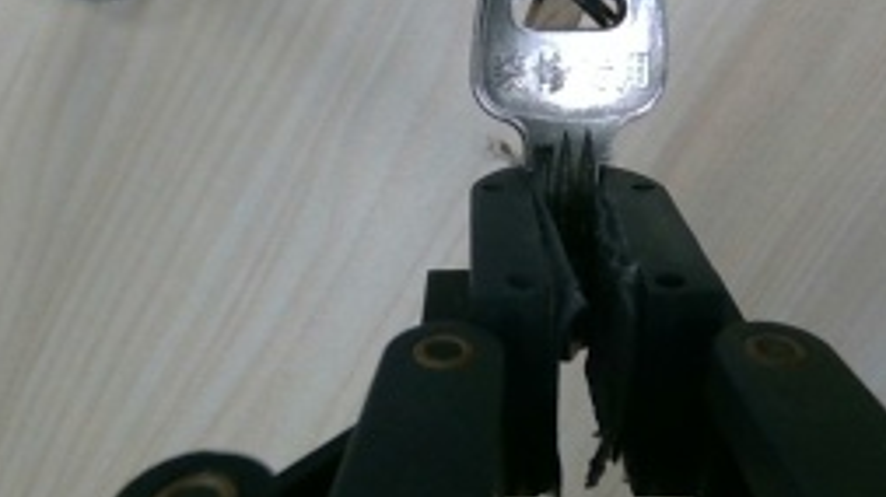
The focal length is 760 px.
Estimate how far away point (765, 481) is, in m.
0.059
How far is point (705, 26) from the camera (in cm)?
20.4
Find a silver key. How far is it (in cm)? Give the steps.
Position in the image: (565, 82)
Opposite edges: (474, 66), (663, 66)
Size in the image = 663 − 474 = 189 px
True size ≈ 2.8 cm
Distance = focal length × true size / size in the image = 760 × 2.8 / 189 = 11.3 cm
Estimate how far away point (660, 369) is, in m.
0.078
